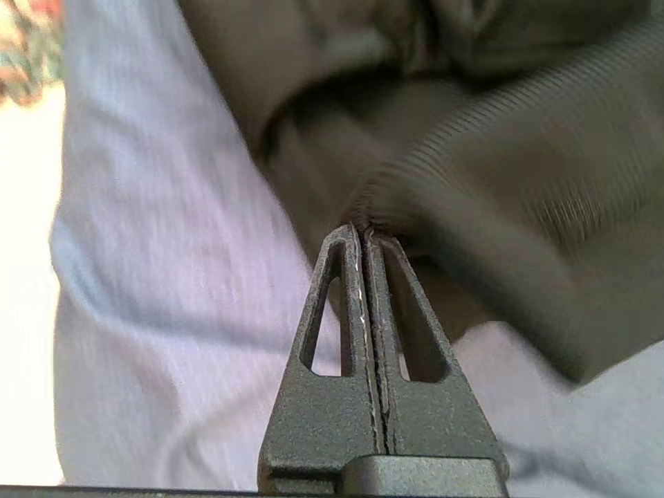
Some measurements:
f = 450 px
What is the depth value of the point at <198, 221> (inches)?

11.4in

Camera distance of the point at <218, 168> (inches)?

11.8in

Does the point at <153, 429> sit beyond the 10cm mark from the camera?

yes

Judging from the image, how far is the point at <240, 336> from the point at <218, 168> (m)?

0.116m

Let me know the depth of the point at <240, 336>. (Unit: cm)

25.7cm

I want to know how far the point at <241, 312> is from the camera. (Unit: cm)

26.2cm

